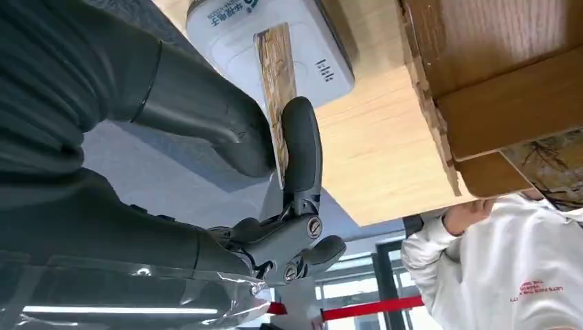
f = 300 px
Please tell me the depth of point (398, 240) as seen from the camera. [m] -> It's roughly 3.285 metres from the lens.
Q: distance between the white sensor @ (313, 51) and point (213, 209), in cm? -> Close to 217.3 centimetres.
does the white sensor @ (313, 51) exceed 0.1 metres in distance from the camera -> yes
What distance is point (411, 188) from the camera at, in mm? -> The depth is 506 millimetres.
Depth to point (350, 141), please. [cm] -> 36.8 centimetres or so.
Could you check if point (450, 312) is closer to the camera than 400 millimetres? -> no
